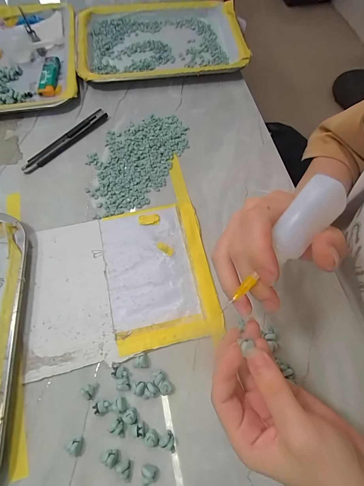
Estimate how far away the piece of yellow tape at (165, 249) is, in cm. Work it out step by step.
Edges: (157, 243), (173, 254)
Actual size parallel to the image plane ≈ 2.1 cm
Size in the image = sqrt((173 - 157)^2 + (254 - 243)^2) = 19 px
Focal length ≈ 270 px
Depth = focal length * actual size / size in the image = 270 * 2.1 / 19 = 29.8 cm
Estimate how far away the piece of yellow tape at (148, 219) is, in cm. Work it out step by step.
Edges: (138, 221), (160, 218)
Actual size parallel to the image plane ≈ 2.5 cm
Size in the image = sqrt((160 - 138)^2 + (221 - 218)^2) = 22 px
Depth = focal length * actual size / size in the image = 270 * 2.5 / 22 = 30.7 cm
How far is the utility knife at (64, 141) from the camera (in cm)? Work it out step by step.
Edges: (23, 173), (106, 112)
Actual size parallel to the image plane ≈ 13.6 cm
Size in the image = sqrt((106 - 23)^2 + (173 - 112)^2) = 103 px
Depth = focal length * actual size / size in the image = 270 * 13.6 / 103 = 35.7 cm
